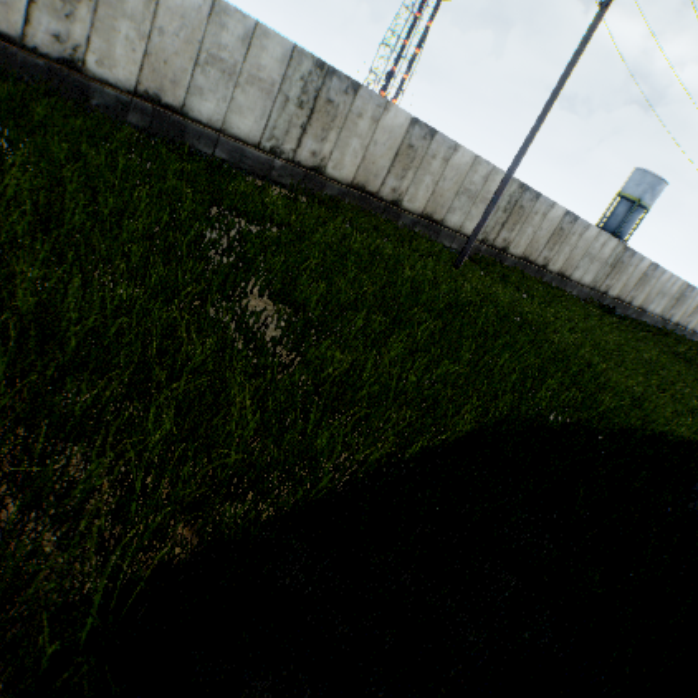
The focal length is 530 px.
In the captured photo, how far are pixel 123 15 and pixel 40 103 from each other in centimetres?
378

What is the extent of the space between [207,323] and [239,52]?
38.5 feet

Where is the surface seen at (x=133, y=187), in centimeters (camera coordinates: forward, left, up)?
(915, 365, 271)

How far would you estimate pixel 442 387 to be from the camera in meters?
7.42

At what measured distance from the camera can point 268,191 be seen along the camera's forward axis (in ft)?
45.1

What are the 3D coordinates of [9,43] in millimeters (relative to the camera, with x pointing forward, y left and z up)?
(12085, 7472, 6675)

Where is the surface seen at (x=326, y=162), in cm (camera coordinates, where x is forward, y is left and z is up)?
(1766, 73, 604)

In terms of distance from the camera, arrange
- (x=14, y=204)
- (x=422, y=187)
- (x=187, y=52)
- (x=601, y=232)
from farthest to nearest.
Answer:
(x=601, y=232) → (x=422, y=187) → (x=187, y=52) → (x=14, y=204)

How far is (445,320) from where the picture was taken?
433 inches

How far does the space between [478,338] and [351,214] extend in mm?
7472

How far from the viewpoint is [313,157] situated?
56.8 feet

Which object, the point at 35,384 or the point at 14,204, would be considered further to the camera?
the point at 14,204

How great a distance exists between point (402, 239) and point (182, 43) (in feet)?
27.2

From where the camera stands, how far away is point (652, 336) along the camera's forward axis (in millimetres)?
29708

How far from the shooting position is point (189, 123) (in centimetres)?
1482

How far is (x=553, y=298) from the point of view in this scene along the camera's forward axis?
75.5 ft

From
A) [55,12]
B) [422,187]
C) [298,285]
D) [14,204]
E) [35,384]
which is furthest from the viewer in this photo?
[422,187]

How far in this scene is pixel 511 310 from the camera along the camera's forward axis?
16.0 m

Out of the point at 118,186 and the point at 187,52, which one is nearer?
the point at 118,186

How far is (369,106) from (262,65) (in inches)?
151

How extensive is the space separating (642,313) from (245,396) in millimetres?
38217

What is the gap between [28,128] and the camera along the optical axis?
960 centimetres

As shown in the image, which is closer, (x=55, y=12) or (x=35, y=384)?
(x=35, y=384)
